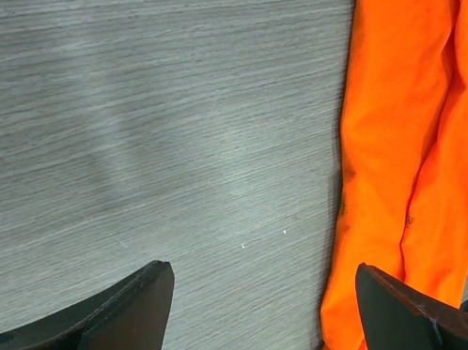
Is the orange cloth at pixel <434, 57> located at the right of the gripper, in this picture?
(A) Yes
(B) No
(A) Yes
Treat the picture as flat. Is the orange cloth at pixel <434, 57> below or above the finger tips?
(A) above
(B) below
(A) above
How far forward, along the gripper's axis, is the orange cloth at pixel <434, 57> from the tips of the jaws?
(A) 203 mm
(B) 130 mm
(A) 203 mm
